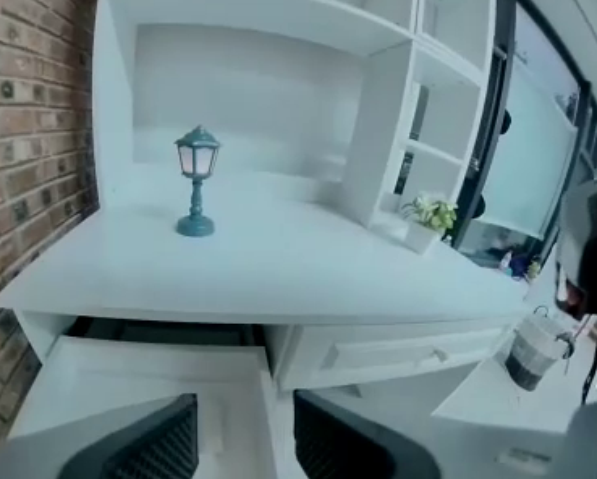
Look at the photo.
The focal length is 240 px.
Comparing the spot at 222,360 with the spot at 429,173, the object at greater depth is the spot at 429,173.
The camera's distance to the spot at 440,135 comes out to 80 centimeters.
The camera sees the spot at 434,115 at a depth of 82 centimeters.
Comparing the spot at 288,177 with the spot at 228,453, the object at greater depth is the spot at 288,177.
From the spot at 434,115 to the spot at 222,360 it is 99 centimeters.
The spot at 429,173 and the spot at 76,379 sit about 109 centimeters from each other.
In this image, the depth of the spot at 76,379 is roughly 24 centimeters.
